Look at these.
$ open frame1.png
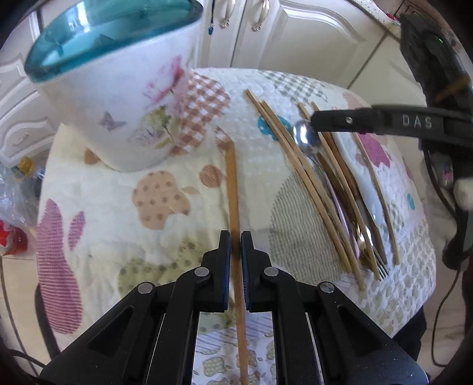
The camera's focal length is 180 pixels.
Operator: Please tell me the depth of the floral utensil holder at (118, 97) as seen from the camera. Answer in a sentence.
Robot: The picture puts the floral utensil holder at (118, 97) at a depth of 6.7 cm.
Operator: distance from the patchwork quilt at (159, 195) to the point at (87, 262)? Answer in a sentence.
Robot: The Euclidean distance from the patchwork quilt at (159, 195) to the point at (87, 262) measures 8.8 cm.
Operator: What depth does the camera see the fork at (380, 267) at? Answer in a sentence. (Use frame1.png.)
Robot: The fork at (380, 267) is at a depth of 14.5 cm.
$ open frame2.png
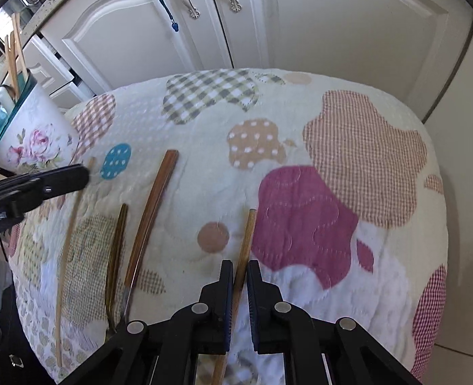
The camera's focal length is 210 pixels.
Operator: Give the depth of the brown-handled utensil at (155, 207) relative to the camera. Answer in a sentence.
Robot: Measured from the camera, the brown-handled utensil at (155, 207) is 15.2 cm away.
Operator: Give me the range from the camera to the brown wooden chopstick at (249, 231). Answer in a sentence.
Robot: In this image, the depth of the brown wooden chopstick at (249, 231) is roughly 13.1 cm.
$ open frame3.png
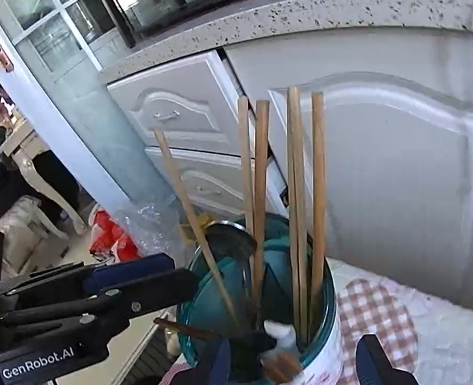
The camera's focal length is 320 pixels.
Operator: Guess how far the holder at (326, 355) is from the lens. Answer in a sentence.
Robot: The holder at (326, 355) appears at a camera distance of 18.3 cm.
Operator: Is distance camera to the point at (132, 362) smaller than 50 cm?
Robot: no
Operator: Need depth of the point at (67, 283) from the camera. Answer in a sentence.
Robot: The distance between the camera and the point at (67, 283) comes out to 17.8 cm.
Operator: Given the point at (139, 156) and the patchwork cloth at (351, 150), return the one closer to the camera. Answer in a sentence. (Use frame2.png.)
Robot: Comparing how far the point at (139, 156) and the patchwork cloth at (351, 150) are from the camera, the nearer is the patchwork cloth at (351, 150).
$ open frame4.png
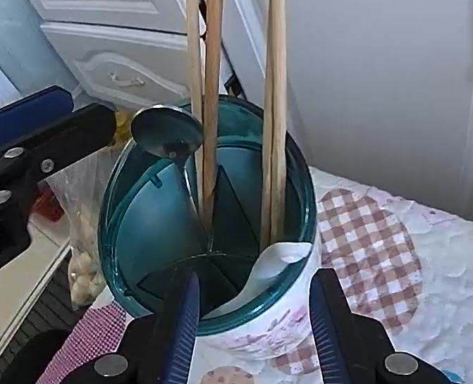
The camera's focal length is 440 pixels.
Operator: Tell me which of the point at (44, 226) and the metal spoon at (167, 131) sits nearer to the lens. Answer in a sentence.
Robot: In the comparison between the point at (44, 226) and the metal spoon at (167, 131), the closer to the camera is the metal spoon at (167, 131).
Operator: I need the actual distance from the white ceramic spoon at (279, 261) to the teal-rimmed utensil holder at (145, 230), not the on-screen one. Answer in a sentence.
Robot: As the crow flies, the white ceramic spoon at (279, 261) to the teal-rimmed utensil holder at (145, 230) is 11.0 cm.
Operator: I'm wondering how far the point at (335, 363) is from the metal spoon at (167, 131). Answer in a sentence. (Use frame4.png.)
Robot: Between the metal spoon at (167, 131) and the point at (335, 363), the distance is 17.3 cm.
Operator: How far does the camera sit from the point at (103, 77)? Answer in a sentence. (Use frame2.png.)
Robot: Looking through the camera, the point at (103, 77) is about 42.2 cm away.
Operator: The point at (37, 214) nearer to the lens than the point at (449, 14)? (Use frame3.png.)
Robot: no
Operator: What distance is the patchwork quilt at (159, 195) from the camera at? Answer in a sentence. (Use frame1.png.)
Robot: The distance from the camera to the patchwork quilt at (159, 195) is 14.0 cm.
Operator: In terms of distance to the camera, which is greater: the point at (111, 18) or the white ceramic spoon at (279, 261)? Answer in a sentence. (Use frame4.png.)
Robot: Seen from the camera, of the point at (111, 18) and the white ceramic spoon at (279, 261) the further one is the point at (111, 18).
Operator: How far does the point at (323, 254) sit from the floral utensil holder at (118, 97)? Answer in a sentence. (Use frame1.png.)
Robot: Measured point to point, the floral utensil holder at (118, 97) and the point at (323, 254) are 18.7 cm apart.
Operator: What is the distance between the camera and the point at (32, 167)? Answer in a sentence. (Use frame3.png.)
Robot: Judging by eye, the point at (32, 167) is 161.7 cm from the camera.
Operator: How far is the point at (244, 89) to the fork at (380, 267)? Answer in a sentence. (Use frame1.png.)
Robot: The fork at (380, 267) lies at a distance from the point at (244, 89) of about 27.6 cm.
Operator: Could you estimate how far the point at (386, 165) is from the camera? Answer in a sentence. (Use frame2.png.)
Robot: The distance between the lens and the point at (386, 165) is 13.3 cm.
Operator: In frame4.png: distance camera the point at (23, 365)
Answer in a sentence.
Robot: Looking through the camera, the point at (23, 365) is about 40.5 cm away.
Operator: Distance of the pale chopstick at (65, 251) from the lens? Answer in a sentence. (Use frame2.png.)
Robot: Judging by eye, the pale chopstick at (65, 251) is 15.9 cm from the camera.
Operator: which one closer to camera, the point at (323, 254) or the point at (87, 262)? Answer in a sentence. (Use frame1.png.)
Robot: When the point at (323, 254) and the point at (87, 262) are compared by distance to the camera, the closer is the point at (87, 262).
